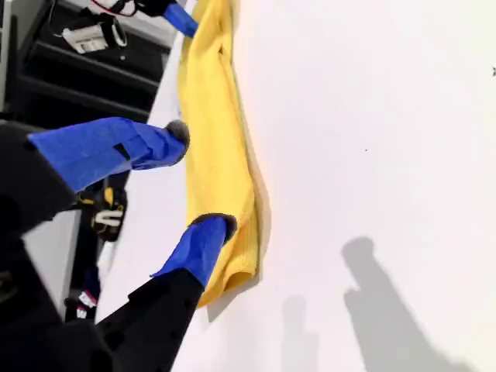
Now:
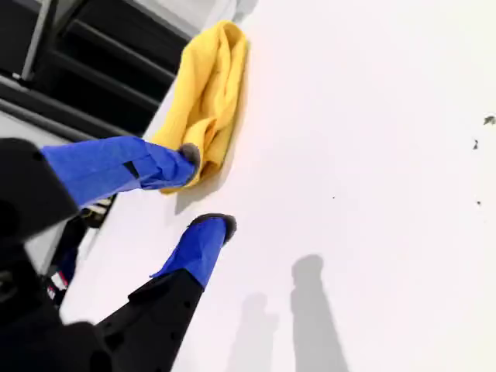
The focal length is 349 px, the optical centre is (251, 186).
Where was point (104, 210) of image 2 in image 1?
[118, 222]
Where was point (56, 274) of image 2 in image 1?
[83, 294]
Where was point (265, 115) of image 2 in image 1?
[272, 94]
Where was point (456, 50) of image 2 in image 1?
out of view
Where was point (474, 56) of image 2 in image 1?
out of view
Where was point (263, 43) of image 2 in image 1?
[250, 25]
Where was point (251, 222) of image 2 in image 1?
[285, 195]
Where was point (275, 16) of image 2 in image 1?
out of view
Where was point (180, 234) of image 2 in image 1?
hidden
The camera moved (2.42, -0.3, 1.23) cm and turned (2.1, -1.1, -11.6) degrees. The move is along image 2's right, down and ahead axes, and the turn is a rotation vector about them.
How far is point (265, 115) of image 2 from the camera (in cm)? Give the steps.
Same point in image 1: (272, 94)
Lens distortion: small
Without the rotation = (272, 94) rotated by (-2.1, 1.1, 11.6) degrees = (295, 114)
Parallax in x = 295 − 265 = 30 px
Pixels from centre = 295 − 251 = 44 px
Depth = (focal length × move right − pixels from centre × move ahead) / parallax = (349 × 2.42 − 44 × 1.23) / 30 = (844.58 − 54.12) / 30 = 790.46 / 30 = 26.3 cm
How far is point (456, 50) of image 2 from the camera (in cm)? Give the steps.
Same point in image 1: out of view, so can't triangulate
Depth by eye ≈ 13.8 cm
